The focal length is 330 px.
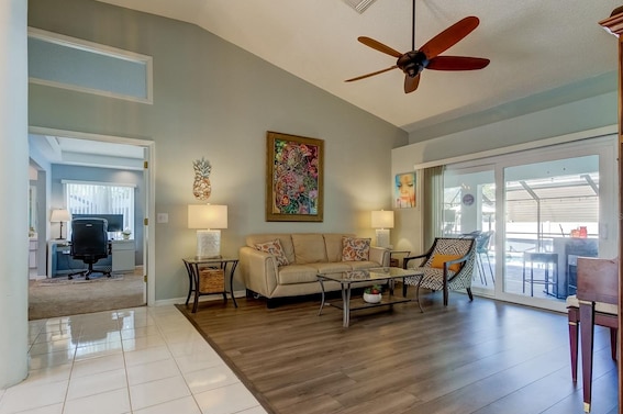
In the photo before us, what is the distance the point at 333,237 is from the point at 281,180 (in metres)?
1.25

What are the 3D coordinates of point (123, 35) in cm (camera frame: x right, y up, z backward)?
(-233, 212, -415)

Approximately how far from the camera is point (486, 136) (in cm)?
496

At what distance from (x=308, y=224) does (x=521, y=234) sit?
3039mm

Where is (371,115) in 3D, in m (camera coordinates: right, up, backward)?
(1.10, 1.66, -6.13)

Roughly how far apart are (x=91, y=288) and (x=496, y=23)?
650cm

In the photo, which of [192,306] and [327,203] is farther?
[327,203]

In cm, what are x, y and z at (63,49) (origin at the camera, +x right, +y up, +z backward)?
(-291, 184, -389)

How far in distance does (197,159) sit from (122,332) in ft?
7.61

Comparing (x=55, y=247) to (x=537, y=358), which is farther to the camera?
(x=55, y=247)

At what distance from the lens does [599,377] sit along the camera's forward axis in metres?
2.31

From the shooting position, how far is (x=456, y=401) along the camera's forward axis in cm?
197

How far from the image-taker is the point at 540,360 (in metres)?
2.59

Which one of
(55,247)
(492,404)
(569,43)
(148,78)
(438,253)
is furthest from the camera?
(55,247)

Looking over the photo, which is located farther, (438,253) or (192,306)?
(438,253)

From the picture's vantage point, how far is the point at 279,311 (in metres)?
3.97

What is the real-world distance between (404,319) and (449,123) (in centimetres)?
347

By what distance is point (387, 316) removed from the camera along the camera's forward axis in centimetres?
374

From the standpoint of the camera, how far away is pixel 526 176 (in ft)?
14.8

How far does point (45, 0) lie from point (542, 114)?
6.09m

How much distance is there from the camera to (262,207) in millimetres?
5036

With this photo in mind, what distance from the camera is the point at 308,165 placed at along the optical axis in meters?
5.43

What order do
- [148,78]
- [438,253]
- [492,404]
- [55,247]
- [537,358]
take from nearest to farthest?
[492,404] → [537,358] → [148,78] → [438,253] → [55,247]
